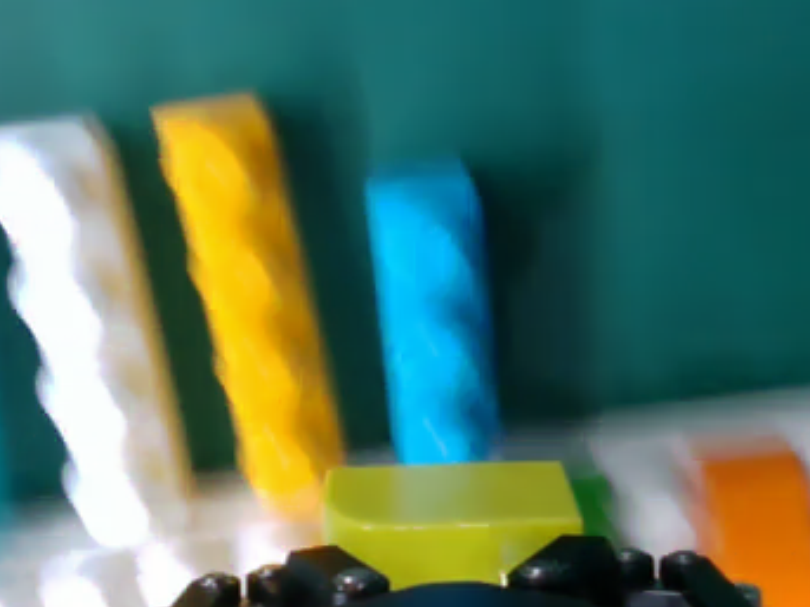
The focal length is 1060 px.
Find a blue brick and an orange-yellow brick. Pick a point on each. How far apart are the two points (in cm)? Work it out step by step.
Blue brick: at (421, 201), depth ≈ 31.1 cm
Orange-yellow brick: at (223, 166), depth ≈ 31.4 cm
Gap in the image plane ≈ 5.9 cm
Depth gap = 31.4 − 31.1 = 0.3 cm
Distance = √(gap in the image plane² + depth gap²) = √(5.9² + 0.3²) = 5.9 cm
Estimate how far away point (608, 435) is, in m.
0.368
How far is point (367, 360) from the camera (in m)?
0.374
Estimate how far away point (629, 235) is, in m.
0.366
